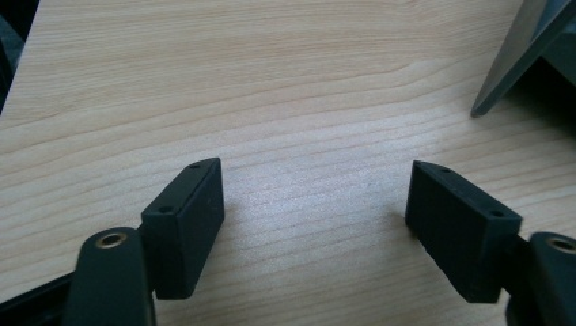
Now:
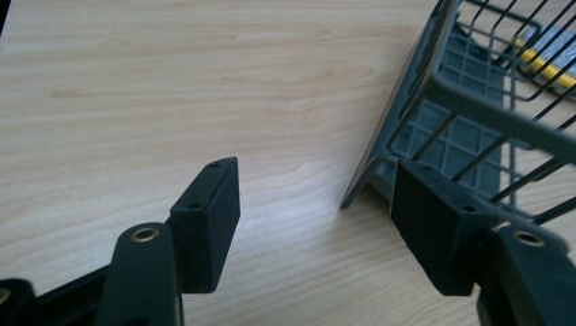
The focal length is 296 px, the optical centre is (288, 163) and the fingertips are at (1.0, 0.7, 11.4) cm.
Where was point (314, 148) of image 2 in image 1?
[426, 44]
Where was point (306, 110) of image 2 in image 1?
[411, 2]
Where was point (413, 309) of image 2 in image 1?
out of view
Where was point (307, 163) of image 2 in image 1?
[418, 61]
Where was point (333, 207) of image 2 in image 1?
[461, 114]
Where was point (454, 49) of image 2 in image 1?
out of view
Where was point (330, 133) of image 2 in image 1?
[448, 27]
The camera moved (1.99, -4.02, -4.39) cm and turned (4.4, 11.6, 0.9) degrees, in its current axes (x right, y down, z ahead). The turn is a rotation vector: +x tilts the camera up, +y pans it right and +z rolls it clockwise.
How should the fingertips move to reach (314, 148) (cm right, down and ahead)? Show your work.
Same point in image 1: (426, 44)
Lens distortion: small
With the camera's turn undone = (426, 44) rotated by (-4.4, -11.6, -0.9) degrees = (354, 75)
Shift in y = 75 - 148 = -73 px
Pixels from centre = 75 - 163 = -88 px
Depth = (focal length * move down - pixels from centre * move ahead) / shift = (296 * (-4.02) - (-88) * (-4.39)) / (-73) = (-1189.92 - 386.32) / (-73) = -1576.24 / (-73) = 21.6 cm
Right of the camera = (x - centre x) * depth / focal length = (314 - 288) * 21.6 / 296 = 1.9 cm
Down from the camera = (y - centre y) * depth / focal length = (148 - 163) * 21.6 / 296 = -1.1 cm
Offset = (right, down, depth) - fingertips = (1.9, -1.1, 21.6) - (1.0, 0.7, 11.4) = (0.9, -1.8, 10.2) cm
Between the fingers? no
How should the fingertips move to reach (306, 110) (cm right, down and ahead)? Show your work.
Same point in image 1: (411, 2)
Lens distortion: small
With the camera's turn undone = (411, 2) rotated by (-4.4, -11.6, -0.9) degrees = (340, 37)
Shift in y = 37 - 110 = -73 px
Pixels from centre = 37 - 163 = -126 px
Depth = (focal length * move down - pixels from centre * move ahead) / shift = (296 * (-4.02) - (-126) * (-4.39)) / (-73) = (-1189.92 - 553.14) / (-73) = -1743.06 / (-73) = 23.9 cm
Right of the camera = (x - centre x) * depth / focal length = (306 - 288) * 23.9 / 296 = 1.5 cm
Down from the camera = (y - centre y) * depth / focal length = (110 - 163) * 23.9 / 296 = -4.3 cm
Offset = (right, down, depth) - fingertips = (1.5, -4.3, 23.9) - (1.0, 0.7, 11.4) = (0.5, -5.0, 12.5) cm
Between the fingers? no
